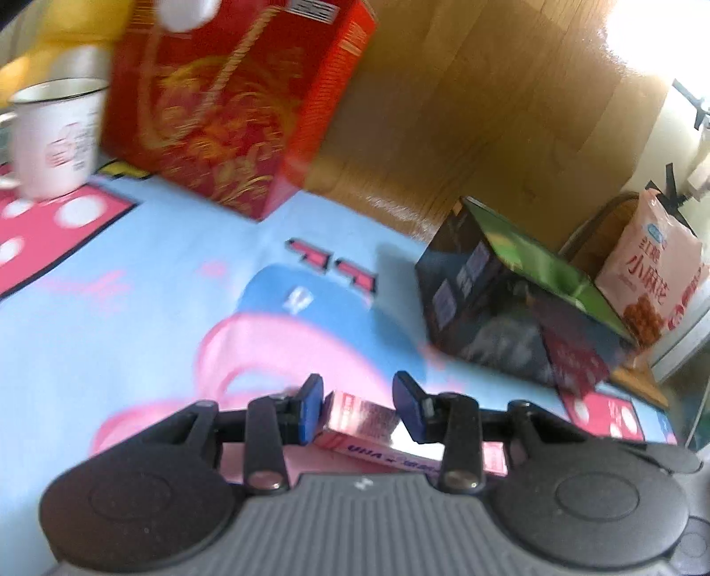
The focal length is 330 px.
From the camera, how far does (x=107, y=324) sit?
133mm

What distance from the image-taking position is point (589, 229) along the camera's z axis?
382mm

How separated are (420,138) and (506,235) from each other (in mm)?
142

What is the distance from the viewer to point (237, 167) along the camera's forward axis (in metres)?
0.232

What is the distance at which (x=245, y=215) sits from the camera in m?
0.254

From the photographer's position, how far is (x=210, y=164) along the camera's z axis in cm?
23.1

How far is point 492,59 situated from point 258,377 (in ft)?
1.166

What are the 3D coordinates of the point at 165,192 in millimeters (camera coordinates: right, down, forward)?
(-165, -93, 228)

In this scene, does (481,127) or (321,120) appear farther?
(481,127)

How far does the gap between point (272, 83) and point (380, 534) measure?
0.825 feet

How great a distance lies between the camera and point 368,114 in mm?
309

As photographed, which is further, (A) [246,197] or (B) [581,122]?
(B) [581,122]

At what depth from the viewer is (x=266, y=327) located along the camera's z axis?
0.182m

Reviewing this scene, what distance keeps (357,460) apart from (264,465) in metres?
0.086

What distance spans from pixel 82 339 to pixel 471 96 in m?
0.383

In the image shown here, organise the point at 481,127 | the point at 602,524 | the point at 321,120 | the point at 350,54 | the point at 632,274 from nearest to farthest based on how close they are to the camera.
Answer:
the point at 602,524 → the point at 350,54 → the point at 321,120 → the point at 481,127 → the point at 632,274

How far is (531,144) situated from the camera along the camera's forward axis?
0.308 metres

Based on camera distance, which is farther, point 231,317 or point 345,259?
point 345,259

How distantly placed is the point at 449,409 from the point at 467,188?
324mm

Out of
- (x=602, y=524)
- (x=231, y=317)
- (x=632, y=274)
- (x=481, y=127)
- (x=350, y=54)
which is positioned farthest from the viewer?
(x=632, y=274)

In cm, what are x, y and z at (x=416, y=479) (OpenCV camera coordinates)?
(1.1, 3.7, 6.2)

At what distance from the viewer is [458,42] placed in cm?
24.5

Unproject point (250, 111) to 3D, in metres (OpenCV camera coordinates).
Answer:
(-0.084, -0.142, 0.203)
